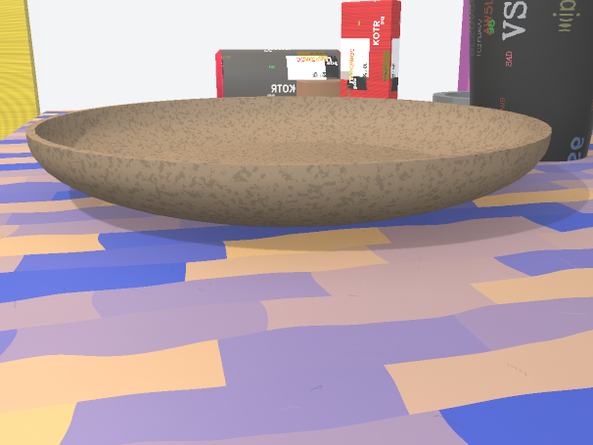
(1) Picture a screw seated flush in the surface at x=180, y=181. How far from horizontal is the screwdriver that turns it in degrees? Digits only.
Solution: 15
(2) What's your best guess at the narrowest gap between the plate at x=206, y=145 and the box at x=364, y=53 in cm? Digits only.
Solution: 2.9
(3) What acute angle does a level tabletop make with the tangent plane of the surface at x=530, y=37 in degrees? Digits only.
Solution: 86
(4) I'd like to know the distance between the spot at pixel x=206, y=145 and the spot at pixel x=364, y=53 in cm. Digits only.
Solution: 14.9
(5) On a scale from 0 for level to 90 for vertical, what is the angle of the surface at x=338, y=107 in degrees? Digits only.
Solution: 75
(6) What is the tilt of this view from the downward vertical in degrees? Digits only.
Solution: 73
